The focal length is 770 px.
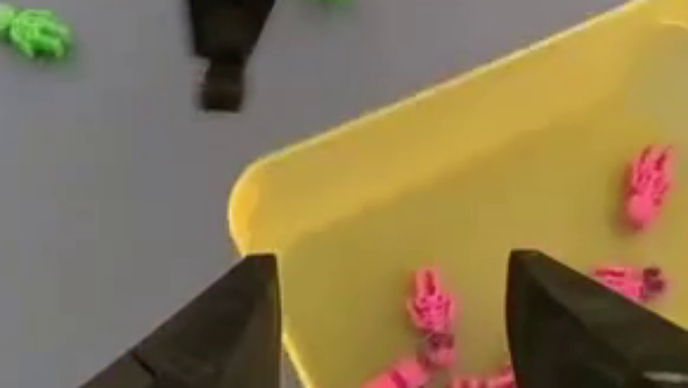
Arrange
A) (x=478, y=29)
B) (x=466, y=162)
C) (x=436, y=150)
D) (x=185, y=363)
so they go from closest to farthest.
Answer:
(x=185, y=363)
(x=436, y=150)
(x=466, y=162)
(x=478, y=29)

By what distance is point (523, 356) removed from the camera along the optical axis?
0.329 ft

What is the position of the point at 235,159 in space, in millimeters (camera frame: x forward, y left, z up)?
(299, 43, 13)

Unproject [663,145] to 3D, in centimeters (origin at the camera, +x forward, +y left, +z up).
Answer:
(30.6, -12.6, 1.9)

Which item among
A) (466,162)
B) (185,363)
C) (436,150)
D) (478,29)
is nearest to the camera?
(185,363)

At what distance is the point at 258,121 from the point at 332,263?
0.07 metres

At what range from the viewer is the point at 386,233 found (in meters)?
0.29

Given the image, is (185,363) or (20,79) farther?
(20,79)

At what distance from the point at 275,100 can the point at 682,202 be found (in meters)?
0.16

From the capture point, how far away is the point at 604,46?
0.27 m

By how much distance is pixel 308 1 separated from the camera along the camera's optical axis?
12.95 inches

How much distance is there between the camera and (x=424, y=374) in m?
0.26

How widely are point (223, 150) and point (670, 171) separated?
0.17m

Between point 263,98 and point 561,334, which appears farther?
point 263,98

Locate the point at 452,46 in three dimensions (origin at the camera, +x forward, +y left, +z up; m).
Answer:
(0.324, -0.045, 0.062)

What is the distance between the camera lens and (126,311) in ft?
0.90

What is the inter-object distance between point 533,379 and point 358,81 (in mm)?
230

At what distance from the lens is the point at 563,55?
26.2cm

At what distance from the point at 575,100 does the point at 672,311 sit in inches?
3.37

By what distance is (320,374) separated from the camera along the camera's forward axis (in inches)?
10.57

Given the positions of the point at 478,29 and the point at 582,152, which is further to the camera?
the point at 478,29

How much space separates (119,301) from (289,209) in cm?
7.2

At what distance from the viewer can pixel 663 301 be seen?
0.930 ft
